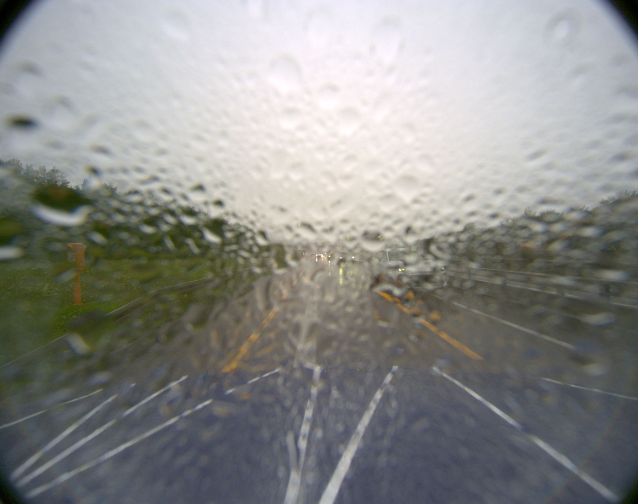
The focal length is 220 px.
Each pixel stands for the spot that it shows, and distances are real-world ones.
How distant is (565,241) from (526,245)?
127 inches

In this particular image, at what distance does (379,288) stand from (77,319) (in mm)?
9725

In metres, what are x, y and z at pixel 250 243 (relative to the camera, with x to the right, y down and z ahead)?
(-19.60, -3.15, 63.16)

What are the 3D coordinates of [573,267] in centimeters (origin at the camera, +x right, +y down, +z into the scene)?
(1268, 65, 1121)

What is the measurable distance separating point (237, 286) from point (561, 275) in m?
16.5

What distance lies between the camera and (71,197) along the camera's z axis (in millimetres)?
31783

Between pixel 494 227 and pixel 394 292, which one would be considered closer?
pixel 394 292

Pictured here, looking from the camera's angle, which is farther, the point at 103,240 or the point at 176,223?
the point at 176,223

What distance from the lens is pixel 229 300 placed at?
8.70 metres

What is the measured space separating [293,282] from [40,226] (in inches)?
1387

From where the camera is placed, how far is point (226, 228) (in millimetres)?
53794

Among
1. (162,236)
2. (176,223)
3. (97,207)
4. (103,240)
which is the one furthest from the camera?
(176,223)

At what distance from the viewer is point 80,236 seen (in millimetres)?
29121

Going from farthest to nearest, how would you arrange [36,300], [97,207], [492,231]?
[492,231]
[97,207]
[36,300]

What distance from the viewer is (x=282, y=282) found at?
12338mm

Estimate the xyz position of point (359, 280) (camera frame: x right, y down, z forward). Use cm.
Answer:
(221, 141, 1241)

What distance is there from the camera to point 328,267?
75.9ft

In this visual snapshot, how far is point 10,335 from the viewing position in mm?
4942

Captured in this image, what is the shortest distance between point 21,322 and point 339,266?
20452 millimetres

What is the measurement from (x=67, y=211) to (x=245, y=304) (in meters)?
40.4

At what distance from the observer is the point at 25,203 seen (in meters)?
24.6

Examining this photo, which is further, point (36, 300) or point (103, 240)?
point (103, 240)

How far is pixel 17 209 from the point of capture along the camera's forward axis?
947 inches
